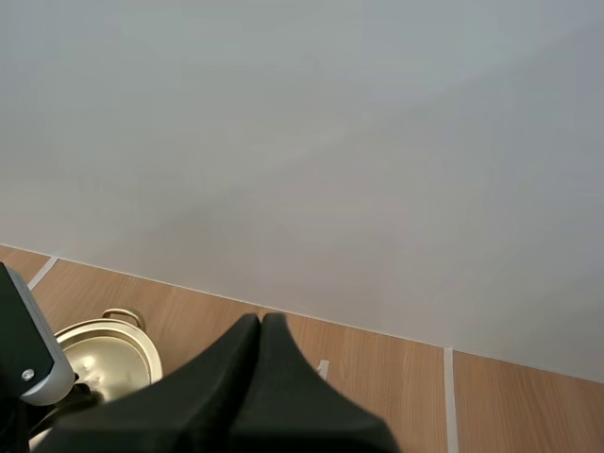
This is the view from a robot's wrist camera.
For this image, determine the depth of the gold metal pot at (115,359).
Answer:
approximately 0.400 metres
